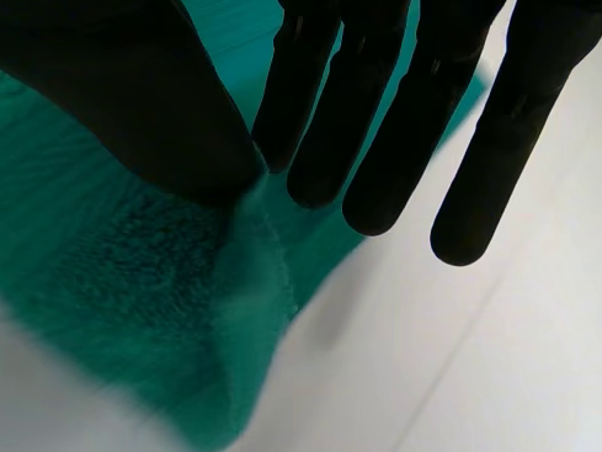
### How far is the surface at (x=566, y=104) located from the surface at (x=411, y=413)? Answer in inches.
13.2 inches

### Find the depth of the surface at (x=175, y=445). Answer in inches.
5.8 inches

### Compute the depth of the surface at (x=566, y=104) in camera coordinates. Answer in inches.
16.5 inches

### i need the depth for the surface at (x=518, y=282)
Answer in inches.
11.2 inches

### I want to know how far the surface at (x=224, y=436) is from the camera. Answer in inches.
6.2 inches

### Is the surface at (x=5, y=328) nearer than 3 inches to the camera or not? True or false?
False

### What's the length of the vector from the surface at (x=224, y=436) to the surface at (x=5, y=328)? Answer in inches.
2.9 inches

